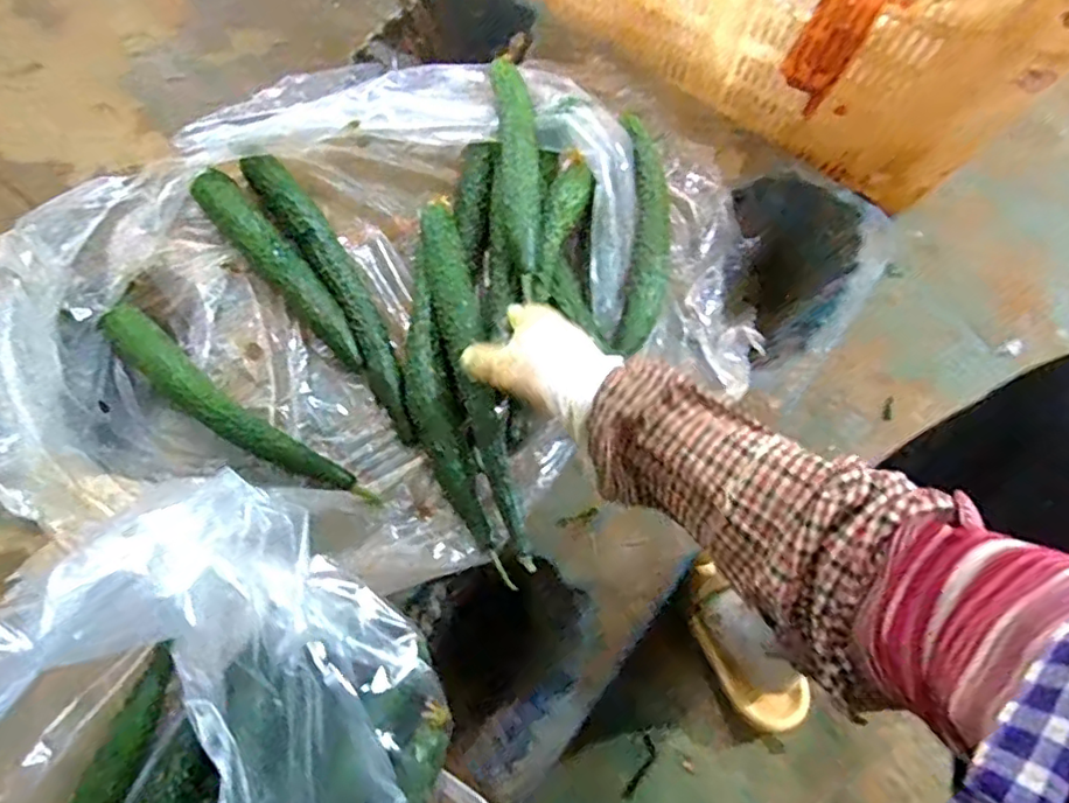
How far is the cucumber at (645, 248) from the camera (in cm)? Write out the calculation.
Opposite edges: (640, 121), (631, 355)
True span ≈ 22.6 cm
Apparent span = √((640 - 631)² + (355 - 121)²) = 234 px
Focal length ≈ 650 px
Distance = focal length × true span / apparent span = 650 × 22.6 / 234 = 62.8 cm
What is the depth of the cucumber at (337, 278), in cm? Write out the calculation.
Opposite edges: (246, 158), (415, 440)
True span ≈ 30.2 cm
Apparent span = √((415 - 246)² + (440 - 158)²) = 329 px
Distance = focal length × true span / apparent span = 650 × 30.2 / 329 = 59.7 cm
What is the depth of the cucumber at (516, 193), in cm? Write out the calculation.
Opposite edges: (501, 57), (532, 300)
True span ≈ 22.4 cm
Apparent span = √((532 - 501)² + (300 - 57)²) = 245 px
Distance = focal length × true span / apparent span = 650 × 22.4 / 245 = 59.4 cm
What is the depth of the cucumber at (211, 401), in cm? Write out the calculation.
Opposite edges: (118, 303), (374, 502)
True span ≈ 27.8 cm
Apparent span = √((374 - 118)² + (502 - 303)²) = 324 px
Distance = focal length × true span / apparent span = 650 × 27.8 / 324 = 55.8 cm
